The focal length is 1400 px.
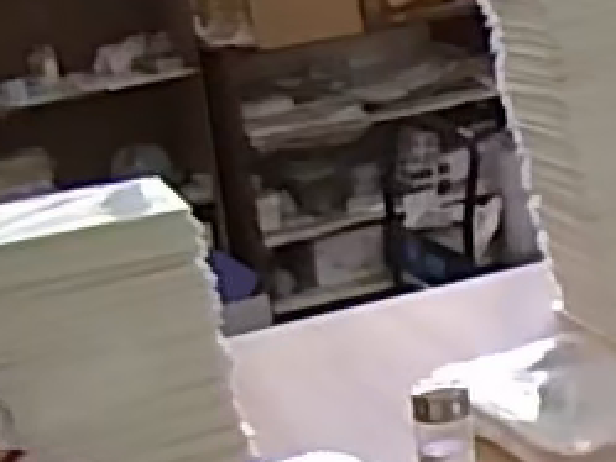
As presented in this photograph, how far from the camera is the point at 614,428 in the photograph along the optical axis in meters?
1.62

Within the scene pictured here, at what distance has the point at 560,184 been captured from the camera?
6.570ft

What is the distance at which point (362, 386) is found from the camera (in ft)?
6.81

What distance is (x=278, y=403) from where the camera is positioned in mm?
1930

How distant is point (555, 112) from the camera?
78.05 inches

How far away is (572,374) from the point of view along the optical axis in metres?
1.78

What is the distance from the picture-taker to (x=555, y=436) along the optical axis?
1.63 meters

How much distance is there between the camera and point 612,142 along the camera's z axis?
197.0cm

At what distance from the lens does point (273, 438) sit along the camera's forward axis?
191.1 cm

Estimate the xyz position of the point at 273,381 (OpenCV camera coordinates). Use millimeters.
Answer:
(-48, 209, 1926)
